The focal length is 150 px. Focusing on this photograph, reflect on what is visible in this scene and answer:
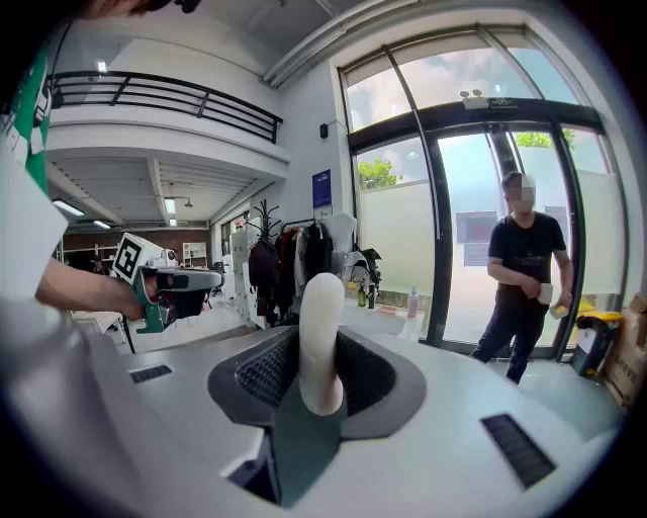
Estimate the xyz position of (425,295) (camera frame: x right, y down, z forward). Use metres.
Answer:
(1.128, 0.455, 1.446)

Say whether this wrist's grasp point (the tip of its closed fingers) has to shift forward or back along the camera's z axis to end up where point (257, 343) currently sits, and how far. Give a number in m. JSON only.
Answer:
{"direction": "back", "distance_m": 0.035}

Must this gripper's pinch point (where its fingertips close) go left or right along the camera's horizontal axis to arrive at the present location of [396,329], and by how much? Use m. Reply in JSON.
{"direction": "right", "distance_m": 0.457}

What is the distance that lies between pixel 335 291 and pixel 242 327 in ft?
9.934

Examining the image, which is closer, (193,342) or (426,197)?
(426,197)

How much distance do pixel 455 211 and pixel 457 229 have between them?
172mm

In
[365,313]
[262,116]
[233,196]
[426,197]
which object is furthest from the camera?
[233,196]

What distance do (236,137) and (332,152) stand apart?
1276 mm

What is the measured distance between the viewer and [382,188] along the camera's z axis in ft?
5.613

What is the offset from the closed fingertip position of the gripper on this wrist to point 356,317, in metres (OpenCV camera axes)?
(0.249, 0.385, 0.893)

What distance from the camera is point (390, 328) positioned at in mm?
829

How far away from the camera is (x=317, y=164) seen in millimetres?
1863

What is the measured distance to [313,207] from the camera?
1942 mm

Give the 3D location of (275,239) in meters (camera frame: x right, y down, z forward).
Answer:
(-0.566, -0.183, 1.825)

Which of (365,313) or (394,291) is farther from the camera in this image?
(394,291)

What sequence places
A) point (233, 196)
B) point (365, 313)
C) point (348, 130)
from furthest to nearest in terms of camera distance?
point (233, 196) → point (348, 130) → point (365, 313)

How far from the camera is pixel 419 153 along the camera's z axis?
138.2cm

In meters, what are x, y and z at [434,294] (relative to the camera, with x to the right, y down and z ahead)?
(1.164, 0.422, 1.341)

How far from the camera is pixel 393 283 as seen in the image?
1680 millimetres

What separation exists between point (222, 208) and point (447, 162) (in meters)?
5.220

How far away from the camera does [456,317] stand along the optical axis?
1219 mm

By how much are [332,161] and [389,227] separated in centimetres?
106.7

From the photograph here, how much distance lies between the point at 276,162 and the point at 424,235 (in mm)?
2294

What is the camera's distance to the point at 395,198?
1616 mm

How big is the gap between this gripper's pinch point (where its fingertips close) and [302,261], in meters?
1.463

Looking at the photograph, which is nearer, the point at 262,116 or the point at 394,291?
the point at 394,291

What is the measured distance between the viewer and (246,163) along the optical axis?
5.775 ft
